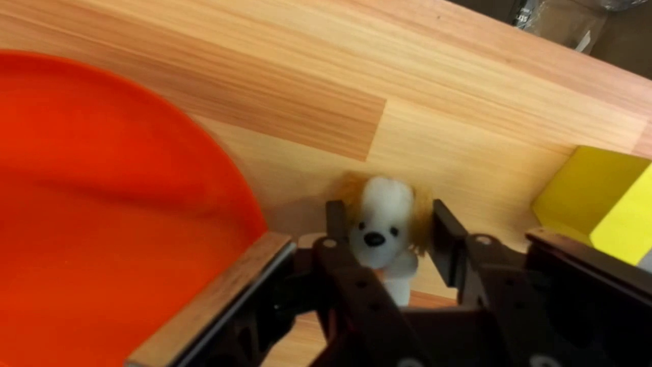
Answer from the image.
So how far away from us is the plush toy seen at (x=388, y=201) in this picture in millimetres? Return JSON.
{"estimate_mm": 161}
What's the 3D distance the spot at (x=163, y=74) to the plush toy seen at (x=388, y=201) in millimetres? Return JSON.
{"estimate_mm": 108}
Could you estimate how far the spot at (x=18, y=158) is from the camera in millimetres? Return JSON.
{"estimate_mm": 156}
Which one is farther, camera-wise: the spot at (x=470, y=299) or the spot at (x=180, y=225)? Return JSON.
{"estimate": "spot at (x=180, y=225)"}
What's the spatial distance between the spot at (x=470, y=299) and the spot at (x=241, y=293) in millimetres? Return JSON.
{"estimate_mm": 66}
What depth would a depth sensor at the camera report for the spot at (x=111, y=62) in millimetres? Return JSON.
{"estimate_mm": 152}
